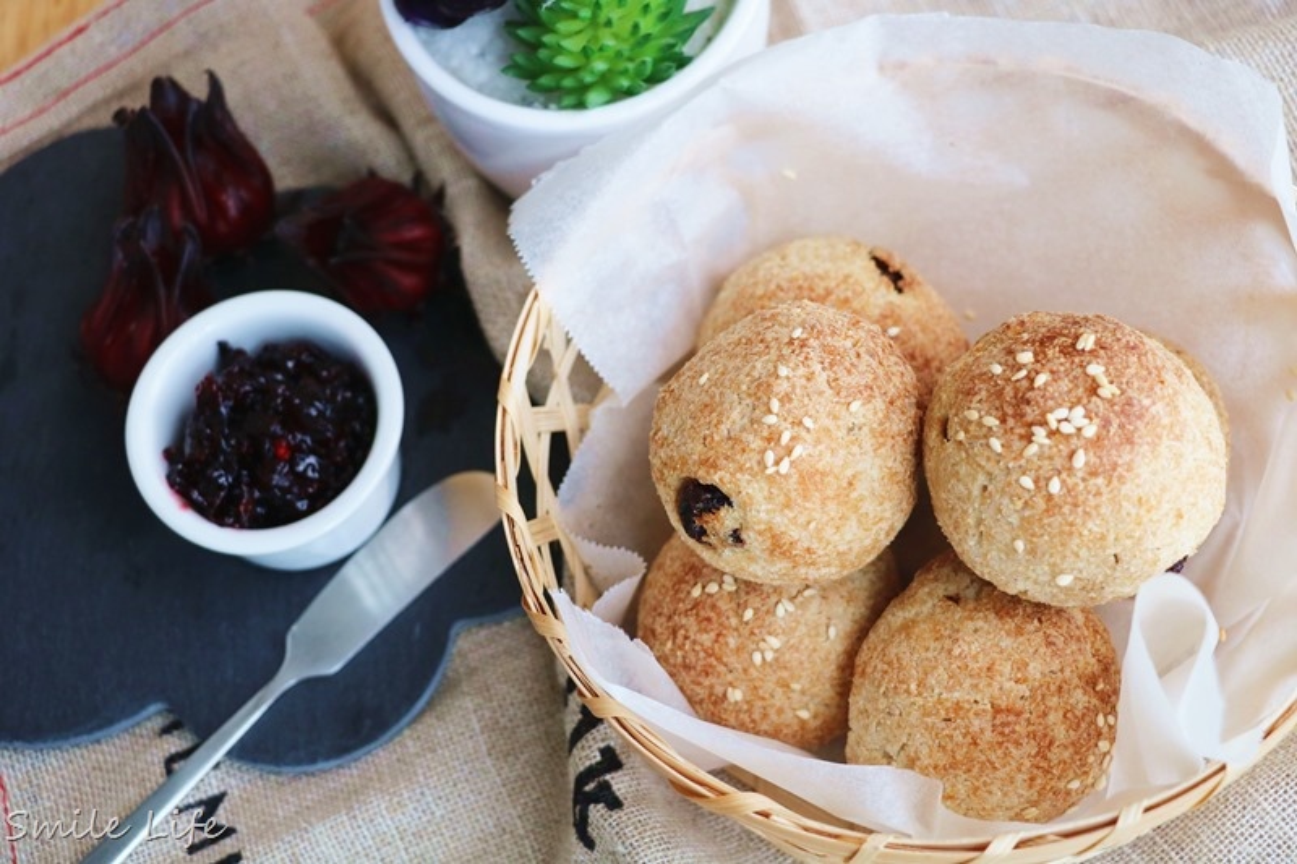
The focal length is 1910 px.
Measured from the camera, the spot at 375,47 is 554 mm away.
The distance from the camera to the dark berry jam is 459 mm.
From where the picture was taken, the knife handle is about 457 mm away.
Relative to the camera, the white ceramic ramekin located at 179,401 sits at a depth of 470 mm.
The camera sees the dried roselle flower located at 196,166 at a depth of 505 mm.
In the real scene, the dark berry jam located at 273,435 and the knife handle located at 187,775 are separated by 84 mm, point to point.
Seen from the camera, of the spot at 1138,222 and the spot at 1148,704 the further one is the spot at 1138,222.
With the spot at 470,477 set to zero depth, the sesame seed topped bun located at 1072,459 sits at -106 mm.
